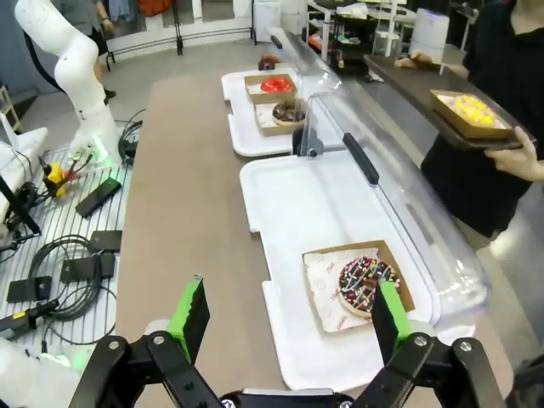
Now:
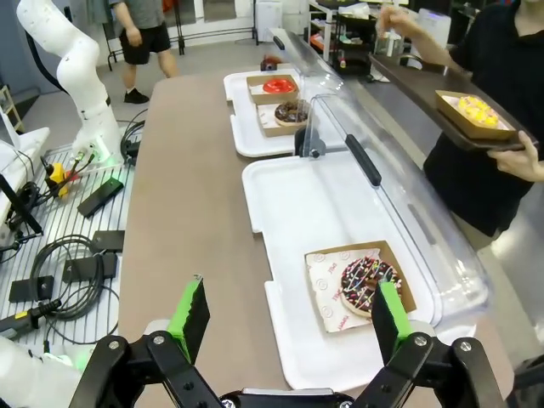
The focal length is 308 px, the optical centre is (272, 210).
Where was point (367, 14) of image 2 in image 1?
[365, 14]
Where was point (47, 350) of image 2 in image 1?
[44, 350]
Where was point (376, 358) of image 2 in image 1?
[376, 358]
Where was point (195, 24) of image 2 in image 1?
[194, 24]
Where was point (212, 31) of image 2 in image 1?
[211, 31]
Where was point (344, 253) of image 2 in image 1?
[342, 253]
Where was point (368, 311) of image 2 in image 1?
[366, 311]
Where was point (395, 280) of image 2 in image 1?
[394, 280]
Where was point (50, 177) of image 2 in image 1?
[48, 177]
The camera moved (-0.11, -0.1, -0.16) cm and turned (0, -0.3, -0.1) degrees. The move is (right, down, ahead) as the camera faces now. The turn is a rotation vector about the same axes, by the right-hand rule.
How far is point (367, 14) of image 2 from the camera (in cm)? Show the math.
Same point in image 1: (365, 14)
Lens distortion: too large to triangulate
Estimated depth ≈ 237.5 cm
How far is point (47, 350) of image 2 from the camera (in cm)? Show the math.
Same point in image 1: (44, 350)
Lens distortion: too large to triangulate
Estimated depth ≈ 45.4 cm
